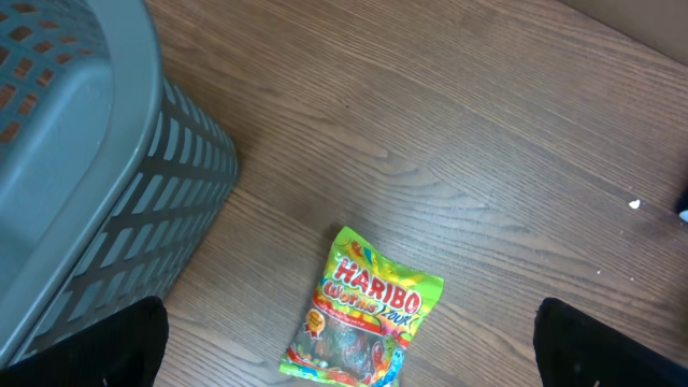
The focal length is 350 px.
<question>Say the depth of the candy bag @ (360, 312). I need it in mm. Return JSON.</question>
<answer>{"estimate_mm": 368}</answer>
<question>Depth estimate for the spot at pixel (353, 246), please. I need it in mm. Return JSON.</question>
<answer>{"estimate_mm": 372}</answer>
<question>Tell me the distance between the camera and the spot at pixel (335, 60). I need it in mm. Return JSON.</question>
<answer>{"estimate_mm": 415}</answer>
<question>Who is nearer to the camera, the spot at pixel (393, 264) or the spot at pixel (105, 359)? Return JSON.</question>
<answer>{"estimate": "spot at pixel (105, 359)"}</answer>
